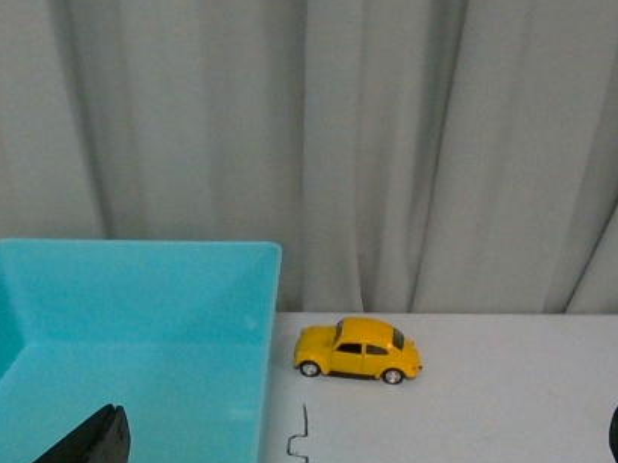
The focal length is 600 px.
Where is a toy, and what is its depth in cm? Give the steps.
Pixel: (362, 346)
Opposite edges: (296, 343), (420, 354)
Size in pixels = √((420 − 296)² + (354 − 343)²) = 124 px
Real size ≈ 10.3 cm
Distance = focal length × real size ÷ size in pixels = 600 × 10.3 ÷ 124 = 49.8 cm
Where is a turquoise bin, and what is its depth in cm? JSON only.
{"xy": [47, 331], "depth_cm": 53.6}
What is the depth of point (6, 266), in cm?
49.9
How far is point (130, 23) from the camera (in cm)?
43.9
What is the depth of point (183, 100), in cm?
46.8
